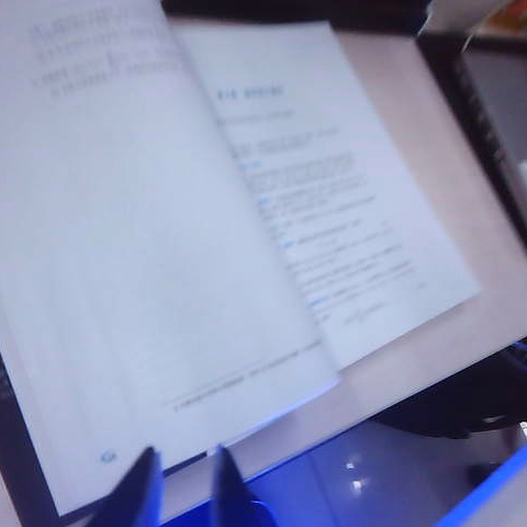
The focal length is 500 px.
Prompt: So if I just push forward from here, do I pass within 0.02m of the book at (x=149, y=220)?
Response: No.

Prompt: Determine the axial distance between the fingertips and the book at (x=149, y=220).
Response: About 6.1in.

